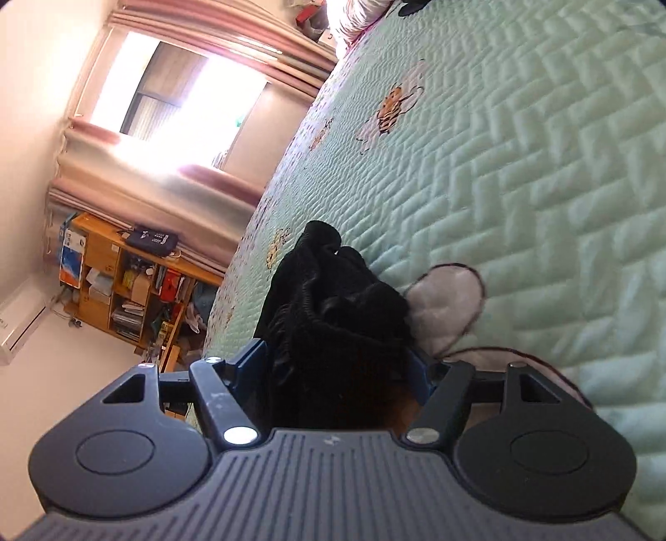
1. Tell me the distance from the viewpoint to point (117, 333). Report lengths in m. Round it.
2.4 meters
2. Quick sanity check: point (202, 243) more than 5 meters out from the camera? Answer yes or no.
No
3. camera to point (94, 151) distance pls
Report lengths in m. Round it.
2.0 meters
